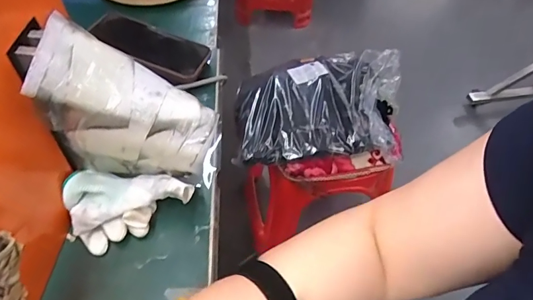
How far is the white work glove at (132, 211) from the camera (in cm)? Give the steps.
Endpoints: (61, 190), (191, 198)
True size ≈ 12.8 cm
Size in the image = √((191 − 61)² + (198 − 190)²) = 130 px
Focal length ≈ 400 px
Distance = focal length × true size ÷ size in the image = 400 × 12.8 ÷ 130 = 39.4 cm
